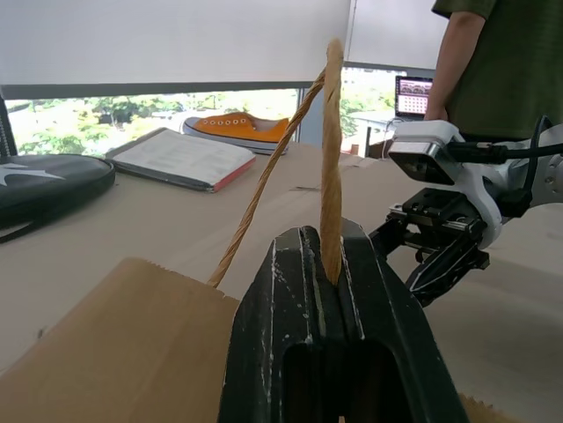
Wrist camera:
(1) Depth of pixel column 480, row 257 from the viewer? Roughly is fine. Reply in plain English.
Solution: 242 millimetres from the camera.
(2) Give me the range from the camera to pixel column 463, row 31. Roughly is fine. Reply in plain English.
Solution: Its depth is about 910 millimetres.
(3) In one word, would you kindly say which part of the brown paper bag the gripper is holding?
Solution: Handle
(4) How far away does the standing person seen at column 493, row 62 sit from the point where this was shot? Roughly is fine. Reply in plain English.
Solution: The standing person seen at column 493, row 62 sits about 912 millimetres away.
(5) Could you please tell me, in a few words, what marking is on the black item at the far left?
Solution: A white star shape
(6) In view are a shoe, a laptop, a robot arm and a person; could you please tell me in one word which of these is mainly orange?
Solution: Shoe
